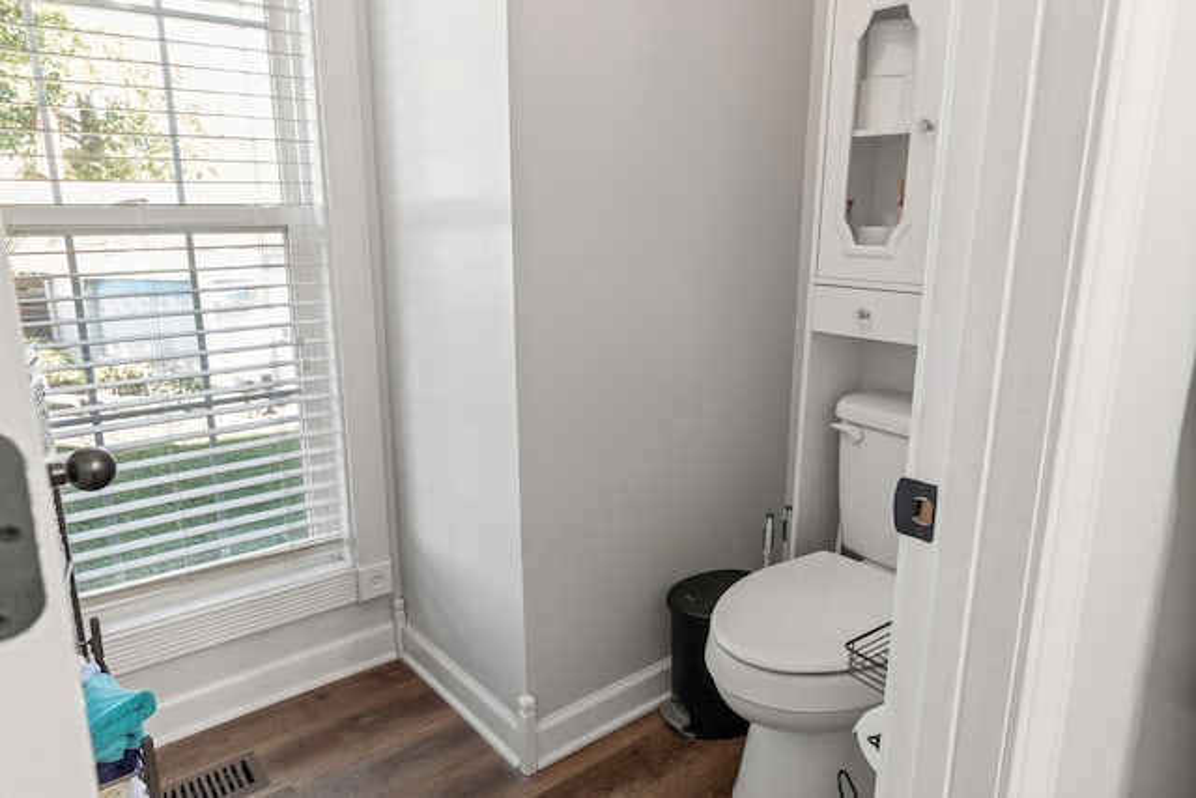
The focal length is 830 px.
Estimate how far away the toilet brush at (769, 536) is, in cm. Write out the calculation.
Edges: (769, 512), (767, 566)
Real size parallel to the image plane ≈ 14.2 cm
Apparent size = √((769 − 767)² + (566 − 512)²) = 54 px
Depth = focal length × real size / apparent size = 830 × 14.2 / 54 = 218.3 cm
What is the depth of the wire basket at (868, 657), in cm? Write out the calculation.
Edges: (885, 622), (879, 693)
Real size parallel to the image plane ≈ 13.2 cm
Apparent size = √((885 − 879)² + (693 − 622)²) = 71 px
Depth = focal length × real size / apparent size = 830 × 13.2 / 71 = 154.3 cm
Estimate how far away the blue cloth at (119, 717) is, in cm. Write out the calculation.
Edges: (107, 673), (107, 763)
Real size parallel to the image plane ≈ 9.5 cm
Apparent size = 763 − 673 = 90 px
Depth = focal length × real size / apparent size = 830 × 9.5 / 90 = 87.6 cm
